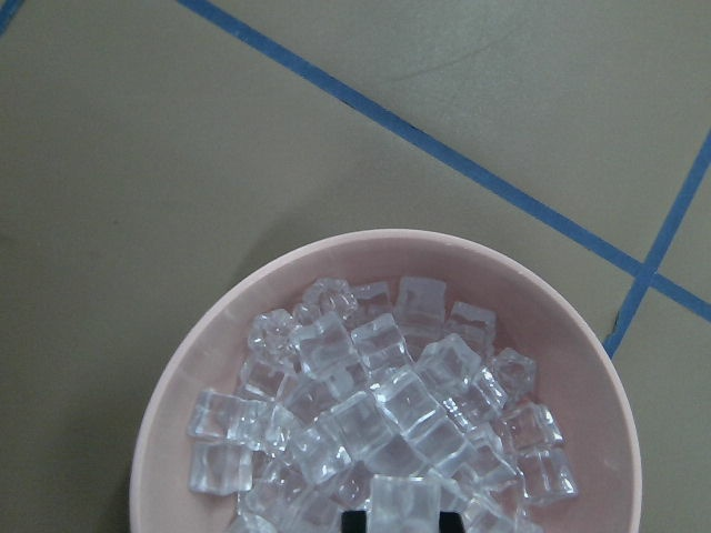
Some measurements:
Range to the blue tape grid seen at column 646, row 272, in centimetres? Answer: I'd estimate 32.2 centimetres.
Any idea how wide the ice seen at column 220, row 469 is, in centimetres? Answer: Around 2.7 centimetres across.
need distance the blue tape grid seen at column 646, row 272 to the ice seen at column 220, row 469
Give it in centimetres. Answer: Roughly 27.4 centimetres in a straight line.
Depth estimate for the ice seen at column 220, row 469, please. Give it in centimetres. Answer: Somewhere near 23.9 centimetres.
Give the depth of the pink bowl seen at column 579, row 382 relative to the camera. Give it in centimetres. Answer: Roughly 23.3 centimetres from the viewpoint.
